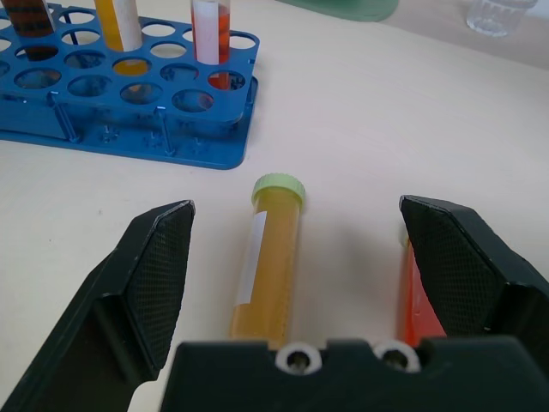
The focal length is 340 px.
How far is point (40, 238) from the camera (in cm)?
20.1
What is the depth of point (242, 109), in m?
0.23
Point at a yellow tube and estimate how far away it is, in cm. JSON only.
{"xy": [267, 259], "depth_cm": 18.0}
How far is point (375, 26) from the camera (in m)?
0.45
